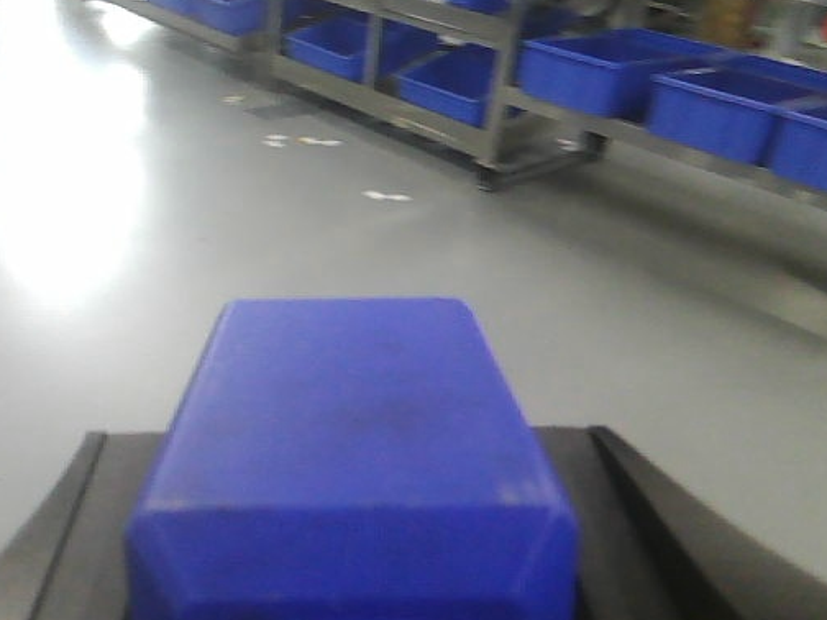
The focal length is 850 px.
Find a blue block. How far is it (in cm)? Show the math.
Pixel: (353, 515)
Edge pixels: (143, 491), (563, 491)
Size in pixels = 563 - 143 = 420 px
Actual size: about 4.0 cm
Depth = focal length * actual size / size in pixels = 850 * 4.0 / 420 = 8.1 cm
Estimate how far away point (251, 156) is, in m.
2.958
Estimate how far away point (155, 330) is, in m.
1.945
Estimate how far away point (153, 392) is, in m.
1.739
